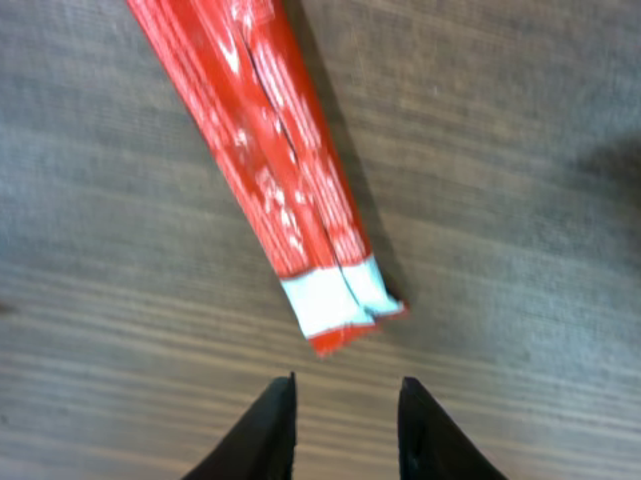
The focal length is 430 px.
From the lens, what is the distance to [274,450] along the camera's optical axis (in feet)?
0.231

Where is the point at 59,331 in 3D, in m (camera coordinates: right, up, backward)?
(-0.089, -0.031, -0.152)

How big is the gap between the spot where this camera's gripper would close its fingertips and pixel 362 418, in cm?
8.1

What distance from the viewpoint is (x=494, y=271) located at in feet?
0.409

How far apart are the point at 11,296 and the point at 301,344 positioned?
0.095m

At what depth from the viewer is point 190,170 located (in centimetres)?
11.5

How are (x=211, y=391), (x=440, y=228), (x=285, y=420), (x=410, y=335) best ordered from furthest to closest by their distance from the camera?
(x=211, y=391), (x=410, y=335), (x=440, y=228), (x=285, y=420)

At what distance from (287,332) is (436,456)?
0.292 feet

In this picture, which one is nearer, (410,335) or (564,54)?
(564,54)

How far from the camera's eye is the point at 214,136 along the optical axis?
0.325 ft

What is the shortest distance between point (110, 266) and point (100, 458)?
0.366ft

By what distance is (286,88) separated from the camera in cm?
9.2

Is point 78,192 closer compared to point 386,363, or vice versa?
point 78,192

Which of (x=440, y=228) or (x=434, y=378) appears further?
(x=434, y=378)

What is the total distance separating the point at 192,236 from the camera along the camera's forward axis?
0.415ft

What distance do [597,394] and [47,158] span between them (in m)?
0.191

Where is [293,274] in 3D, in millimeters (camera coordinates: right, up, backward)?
(-7, -9, -120)

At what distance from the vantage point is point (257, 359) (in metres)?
0.153

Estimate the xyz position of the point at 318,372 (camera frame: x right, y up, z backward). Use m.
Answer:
(0.000, -0.047, -0.154)

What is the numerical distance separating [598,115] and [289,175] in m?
0.075

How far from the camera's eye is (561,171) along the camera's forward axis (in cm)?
10.6

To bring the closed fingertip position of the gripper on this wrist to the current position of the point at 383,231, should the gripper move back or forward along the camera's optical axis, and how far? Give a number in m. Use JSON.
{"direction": "forward", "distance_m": 0.025}

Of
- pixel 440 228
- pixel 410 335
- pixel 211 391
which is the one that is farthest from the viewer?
pixel 211 391

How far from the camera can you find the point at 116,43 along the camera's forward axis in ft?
0.325

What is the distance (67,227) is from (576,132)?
13.9 cm

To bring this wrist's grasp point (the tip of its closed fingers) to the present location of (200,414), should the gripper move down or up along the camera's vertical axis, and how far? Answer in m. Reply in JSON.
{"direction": "down", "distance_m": 0.034}

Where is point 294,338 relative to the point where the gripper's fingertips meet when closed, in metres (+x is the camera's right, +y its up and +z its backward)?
(-0.014, 0.002, -0.051)
